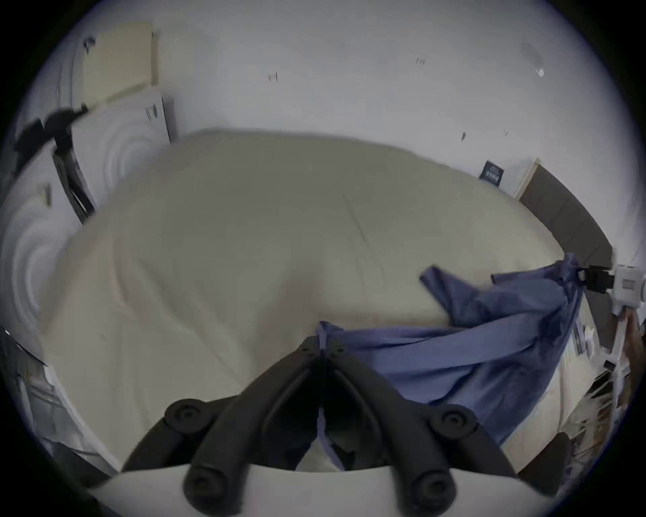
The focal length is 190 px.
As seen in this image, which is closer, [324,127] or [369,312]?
[369,312]

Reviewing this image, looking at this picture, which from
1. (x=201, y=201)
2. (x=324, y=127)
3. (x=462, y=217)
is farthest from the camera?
(x=324, y=127)

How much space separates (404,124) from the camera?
0.711 metres

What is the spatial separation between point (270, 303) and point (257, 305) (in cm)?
1.5

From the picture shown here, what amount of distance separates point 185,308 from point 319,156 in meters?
0.530

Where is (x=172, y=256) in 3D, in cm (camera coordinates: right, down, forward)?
(-24.1, -0.4, 24.3)

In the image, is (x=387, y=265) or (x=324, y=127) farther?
(x=324, y=127)

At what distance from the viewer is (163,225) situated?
0.281 m

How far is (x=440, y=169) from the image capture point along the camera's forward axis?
26.77 inches

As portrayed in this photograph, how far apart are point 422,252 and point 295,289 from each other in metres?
0.224

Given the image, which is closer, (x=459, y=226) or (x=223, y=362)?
(x=223, y=362)

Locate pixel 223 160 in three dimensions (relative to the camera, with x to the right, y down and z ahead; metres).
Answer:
(-0.296, -0.294, 0.468)

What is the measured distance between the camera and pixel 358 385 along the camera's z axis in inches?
2.54

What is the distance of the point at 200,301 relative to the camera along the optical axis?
0.682ft

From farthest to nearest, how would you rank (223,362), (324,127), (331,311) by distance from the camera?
(324,127) → (331,311) → (223,362)

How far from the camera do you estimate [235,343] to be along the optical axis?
7.29 inches

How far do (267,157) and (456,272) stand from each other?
0.554m

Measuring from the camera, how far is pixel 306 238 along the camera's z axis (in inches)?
11.49

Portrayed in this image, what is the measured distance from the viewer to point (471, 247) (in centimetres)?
33.9

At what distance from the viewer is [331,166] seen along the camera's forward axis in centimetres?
48.5

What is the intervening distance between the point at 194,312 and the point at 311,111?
0.920m

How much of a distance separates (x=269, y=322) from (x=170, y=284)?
16.2 cm

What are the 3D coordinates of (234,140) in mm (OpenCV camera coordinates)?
(-353, -470, 610)
